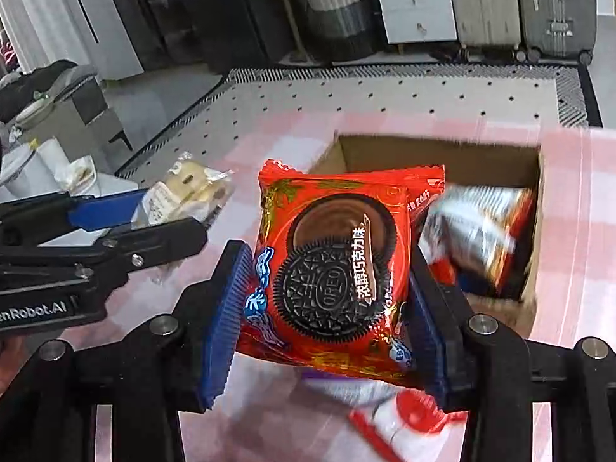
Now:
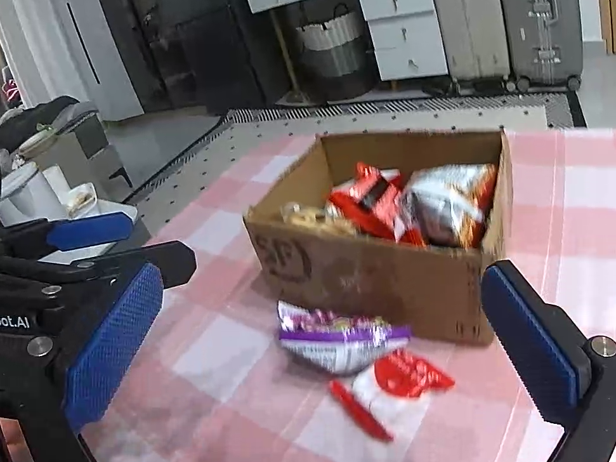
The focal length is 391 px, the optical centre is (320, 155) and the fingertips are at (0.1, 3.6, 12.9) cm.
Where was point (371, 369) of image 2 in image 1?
[392, 402]
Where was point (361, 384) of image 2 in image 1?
[382, 416]
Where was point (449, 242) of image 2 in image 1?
[478, 274]
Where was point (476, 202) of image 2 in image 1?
[509, 229]
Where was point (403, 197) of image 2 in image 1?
[432, 217]
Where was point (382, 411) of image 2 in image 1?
[403, 444]
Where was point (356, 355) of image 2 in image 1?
[379, 392]
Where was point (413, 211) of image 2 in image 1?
[441, 234]
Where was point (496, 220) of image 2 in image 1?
[533, 259]
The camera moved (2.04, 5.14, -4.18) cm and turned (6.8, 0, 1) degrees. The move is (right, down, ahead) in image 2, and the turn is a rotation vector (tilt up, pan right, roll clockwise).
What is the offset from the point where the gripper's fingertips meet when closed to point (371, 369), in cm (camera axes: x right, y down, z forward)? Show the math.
Match in image 1: (392, 402)
Lens distortion: too large to triangulate
Depth by eye ≈ 27.8 cm
Right of the camera ≈ 4.1 cm
Down from the camera ≈ 17.2 cm
From the fingertips = (right, down, depth) − fingertips = (4.1, 17.2, 27.8) − (0.1, 3.6, 12.9) = (4.0, 13.6, 14.9) cm
Between the fingers? no
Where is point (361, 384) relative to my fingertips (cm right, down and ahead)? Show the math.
Match in image 1: (382, 416)
Lens distortion: too large to triangulate
Depth by eye ≈ 26.9 cm
Right of the camera ≈ 3.2 cm
Down from the camera ≈ 18.1 cm
From the fingertips = (right, down, depth) − fingertips = (3.2, 18.1, 26.9) − (0.1, 3.6, 12.9) = (3.1, 14.5, 14.0) cm
Between the fingers? no
